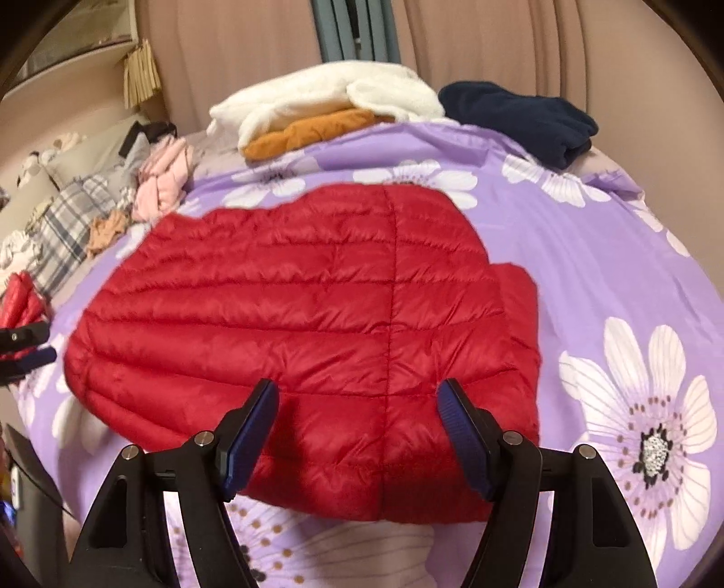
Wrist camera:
Q: Which is the far one, the spot at (307,169) or the spot at (415,406)?
A: The spot at (307,169)
Q: nearer the camera? the spot at (301,144) or the spot at (377,348)
A: The spot at (377,348)
Q: Which has the larger depth value, the spot at (503,191) or the spot at (435,467)?
A: The spot at (503,191)
Q: how far away is the spot at (245,310) from the camera in this shot
In m, please.
A: Around 0.162 m
Q: Between the spot at (377,348) and the spot at (435,467), what's the distance, in m?
A: Around 0.066 m
